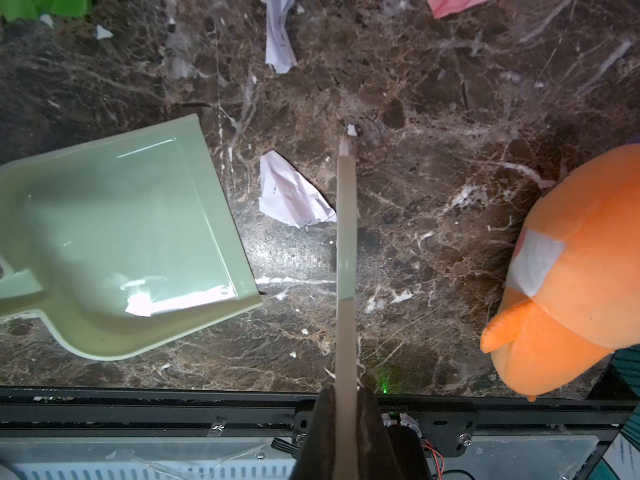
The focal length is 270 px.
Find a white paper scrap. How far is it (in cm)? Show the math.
Pixel: (291, 201)
Edges: (271, 217), (307, 180)
Size in pixels = √((307 − 271)² + (217 − 180)²) = 52 px
Real size ≈ 3.7 cm
Depth = focal length × real size ÷ size in pixels = 270 × 3.7 ÷ 52 = 19.2 cm
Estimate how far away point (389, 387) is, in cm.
27.6
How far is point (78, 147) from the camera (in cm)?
16.9
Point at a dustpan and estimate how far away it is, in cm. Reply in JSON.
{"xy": [104, 224], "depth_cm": 18.2}
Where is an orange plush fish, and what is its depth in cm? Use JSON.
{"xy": [619, 269], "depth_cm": 13.9}
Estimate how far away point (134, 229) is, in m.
0.187
